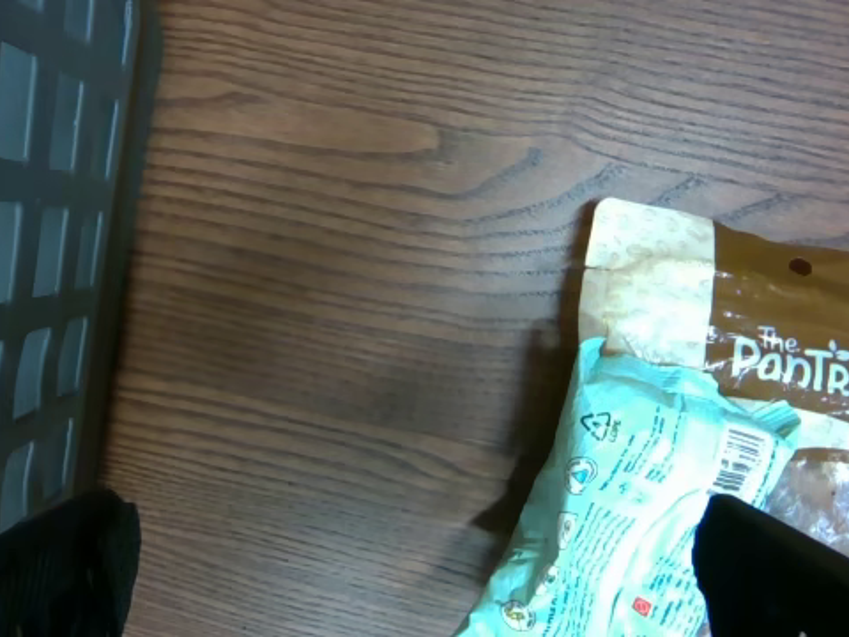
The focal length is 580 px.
> A bar sliding in from the right side of the image would reach which one last, the pale green packet at x=658, y=448 or the brown Pantree pouch?
The pale green packet.
> Putting the brown Pantree pouch and the pale green packet at x=658, y=448 in a lunchbox without changing their sideways order in the image, on which side does the pale green packet at x=658, y=448 end up: left or right?
Left.
